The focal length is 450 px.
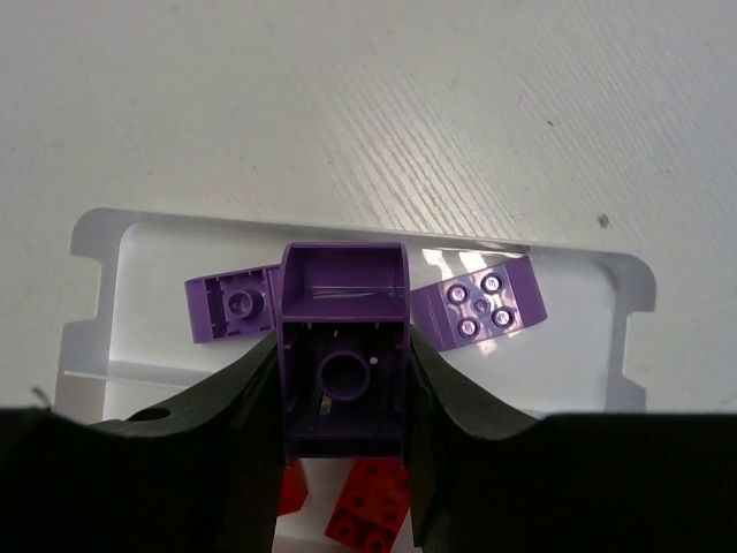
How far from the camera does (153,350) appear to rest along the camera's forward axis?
24.0cm

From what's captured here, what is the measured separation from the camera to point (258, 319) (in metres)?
0.216

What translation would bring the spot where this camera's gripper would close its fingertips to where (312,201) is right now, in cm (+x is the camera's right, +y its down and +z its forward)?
(-2.3, -6.0, 8.6)

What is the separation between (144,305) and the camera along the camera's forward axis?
0.241 m

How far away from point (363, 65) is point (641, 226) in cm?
16.3

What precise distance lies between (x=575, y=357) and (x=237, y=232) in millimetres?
182

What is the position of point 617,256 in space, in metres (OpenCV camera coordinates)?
(0.114, -0.012, 0.204)

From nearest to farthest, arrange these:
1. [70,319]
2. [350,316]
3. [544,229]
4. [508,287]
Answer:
[350,316]
[508,287]
[544,229]
[70,319]

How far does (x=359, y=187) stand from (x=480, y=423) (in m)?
0.179

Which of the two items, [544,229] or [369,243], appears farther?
[544,229]

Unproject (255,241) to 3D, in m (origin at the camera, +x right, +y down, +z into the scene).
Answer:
(-0.059, -0.022, 0.236)

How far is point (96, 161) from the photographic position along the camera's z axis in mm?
247

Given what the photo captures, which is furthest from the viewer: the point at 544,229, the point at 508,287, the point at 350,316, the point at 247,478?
the point at 544,229

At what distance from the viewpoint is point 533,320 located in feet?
0.672

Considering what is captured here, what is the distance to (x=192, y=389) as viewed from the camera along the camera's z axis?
9.0 centimetres

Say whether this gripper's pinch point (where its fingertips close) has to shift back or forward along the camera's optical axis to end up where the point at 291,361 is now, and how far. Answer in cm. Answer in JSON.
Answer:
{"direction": "back", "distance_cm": 3.2}

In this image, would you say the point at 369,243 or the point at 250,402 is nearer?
the point at 250,402

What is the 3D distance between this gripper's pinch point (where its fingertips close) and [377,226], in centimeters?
9.6

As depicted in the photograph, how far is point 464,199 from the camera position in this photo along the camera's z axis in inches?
9.00

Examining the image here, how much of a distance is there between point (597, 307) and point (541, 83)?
0.115 metres

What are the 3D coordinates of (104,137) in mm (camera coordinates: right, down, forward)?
(-146, -80, 247)

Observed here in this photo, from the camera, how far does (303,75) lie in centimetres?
23.7

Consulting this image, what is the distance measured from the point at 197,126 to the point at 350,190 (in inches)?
3.59

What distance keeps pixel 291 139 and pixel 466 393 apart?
18.7cm

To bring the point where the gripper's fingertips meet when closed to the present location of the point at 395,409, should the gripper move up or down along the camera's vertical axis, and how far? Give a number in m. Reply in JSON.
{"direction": "down", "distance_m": 0.018}

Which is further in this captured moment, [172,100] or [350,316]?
[172,100]

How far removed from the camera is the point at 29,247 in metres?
0.250
